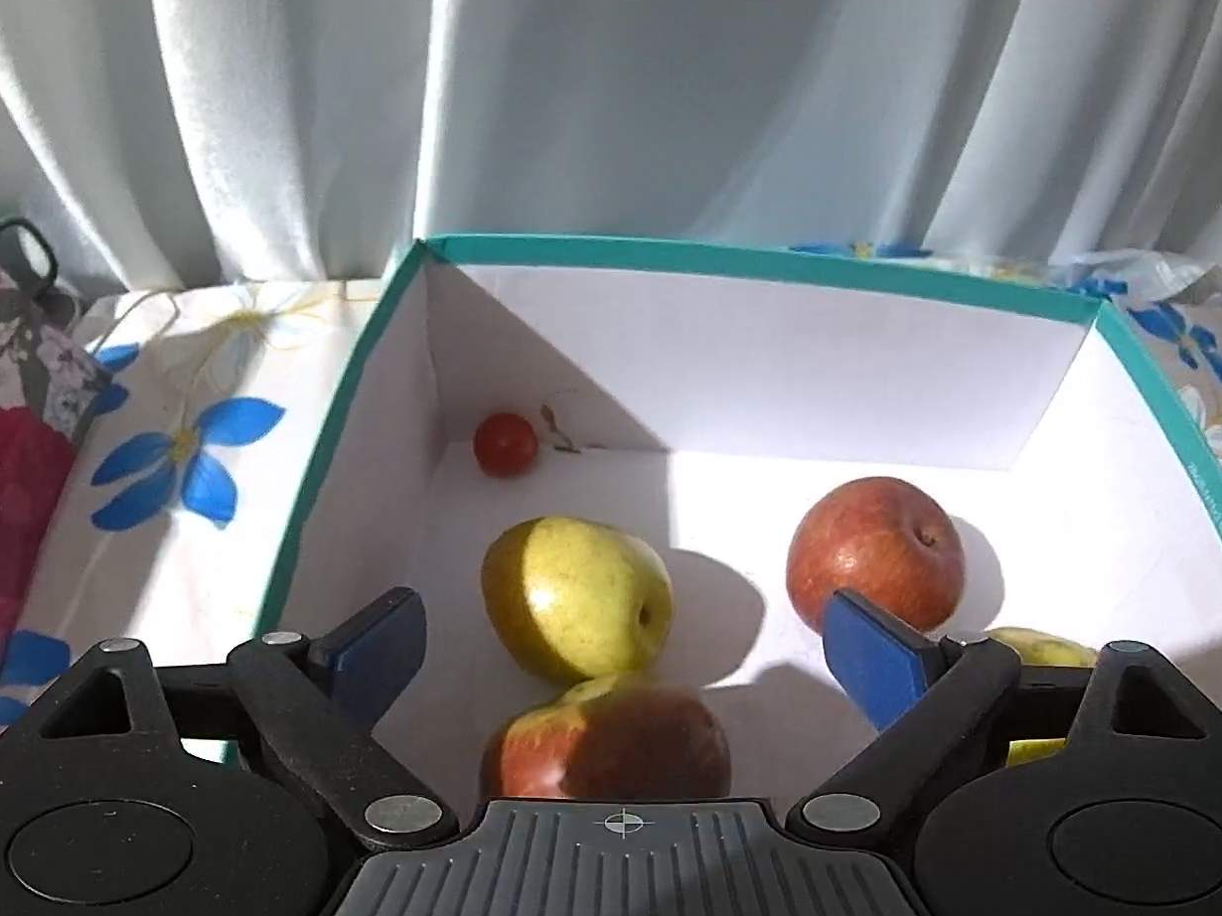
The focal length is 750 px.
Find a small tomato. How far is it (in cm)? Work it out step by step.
Position in the image: (505, 445)
Endpoints: (490, 414), (521, 475)
Apparent span = sqrt((521 - 490)^2 + (475 - 414)^2) = 68 px
True span: about 2.9 cm
Depth = focal length * true span / apparent span = 750 * 2.9 / 68 = 32.0 cm
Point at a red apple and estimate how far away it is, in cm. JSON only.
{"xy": [877, 552], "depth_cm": 23.9}
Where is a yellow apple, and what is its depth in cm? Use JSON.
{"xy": [580, 592], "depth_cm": 22.1}
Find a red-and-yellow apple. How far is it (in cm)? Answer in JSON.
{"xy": [610, 742], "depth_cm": 17.4}
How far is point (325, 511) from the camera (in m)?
0.189
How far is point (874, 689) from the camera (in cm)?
11.5
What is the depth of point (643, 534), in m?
0.306
